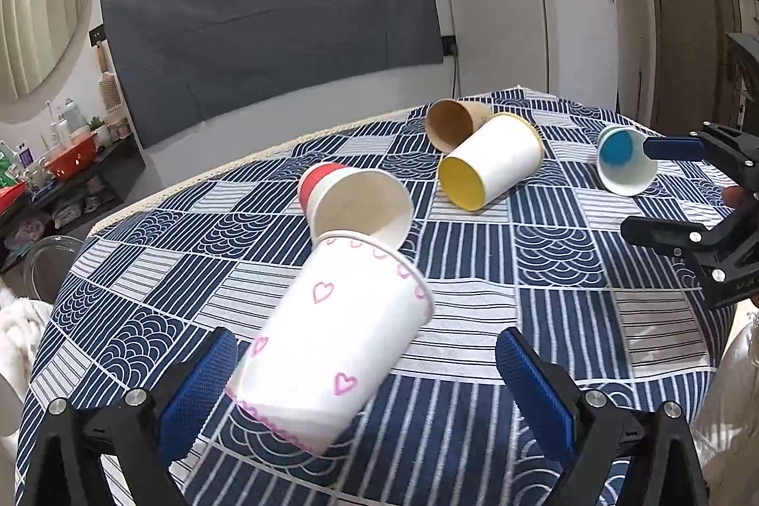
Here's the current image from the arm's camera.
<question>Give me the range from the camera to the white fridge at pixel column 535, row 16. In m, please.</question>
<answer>Roughly 0.700 m from the viewpoint.</answer>
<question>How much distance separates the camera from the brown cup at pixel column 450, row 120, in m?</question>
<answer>Depth: 0.386 m.</answer>
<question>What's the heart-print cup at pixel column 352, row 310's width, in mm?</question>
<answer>It's about 57 mm across.</answer>
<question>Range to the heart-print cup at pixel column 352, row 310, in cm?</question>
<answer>12.8 cm, roughly.</answer>
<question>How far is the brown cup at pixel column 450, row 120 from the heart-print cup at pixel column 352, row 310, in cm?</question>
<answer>About 33.8 cm apart.</answer>
